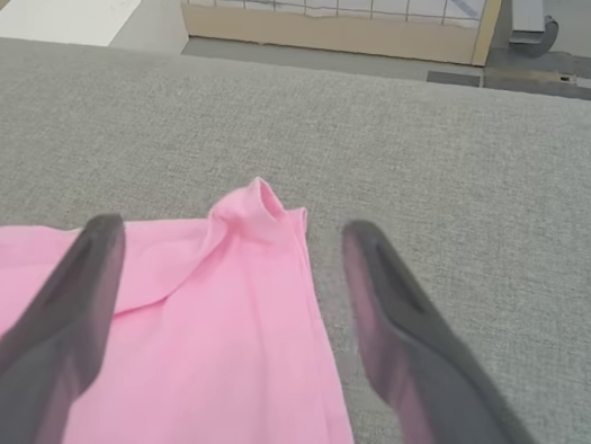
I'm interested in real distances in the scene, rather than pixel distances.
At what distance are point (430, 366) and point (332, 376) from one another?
0.123 meters

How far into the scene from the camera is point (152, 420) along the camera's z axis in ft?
0.618

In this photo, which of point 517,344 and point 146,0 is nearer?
point 517,344

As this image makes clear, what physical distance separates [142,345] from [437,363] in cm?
14.7

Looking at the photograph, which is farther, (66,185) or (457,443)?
(66,185)

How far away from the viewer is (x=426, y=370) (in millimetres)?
81

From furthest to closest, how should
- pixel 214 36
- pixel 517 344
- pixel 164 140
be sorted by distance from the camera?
pixel 214 36 → pixel 164 140 → pixel 517 344

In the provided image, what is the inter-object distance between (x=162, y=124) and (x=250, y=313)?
13.0cm

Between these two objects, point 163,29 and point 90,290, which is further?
point 163,29

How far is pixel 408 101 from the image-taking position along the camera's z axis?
1.001ft

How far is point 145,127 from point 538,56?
0.681 meters

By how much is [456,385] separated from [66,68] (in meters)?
0.328

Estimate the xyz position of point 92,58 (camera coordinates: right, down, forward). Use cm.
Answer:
(-12.9, -10.5, 33.9)

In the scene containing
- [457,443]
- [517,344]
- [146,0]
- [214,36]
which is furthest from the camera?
[214,36]

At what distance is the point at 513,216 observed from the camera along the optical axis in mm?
248

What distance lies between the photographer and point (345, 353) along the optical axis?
0.690 feet

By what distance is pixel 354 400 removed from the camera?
0.202 metres

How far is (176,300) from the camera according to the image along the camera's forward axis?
0.216 metres

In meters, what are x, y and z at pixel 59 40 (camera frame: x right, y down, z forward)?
(-0.318, -0.246, 0.704)

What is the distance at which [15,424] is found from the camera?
0.065 metres

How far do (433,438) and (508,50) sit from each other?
2.671 feet

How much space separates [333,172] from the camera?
26.7cm

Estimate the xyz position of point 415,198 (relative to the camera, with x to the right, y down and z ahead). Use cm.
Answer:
(5.2, -1.1, 25.6)
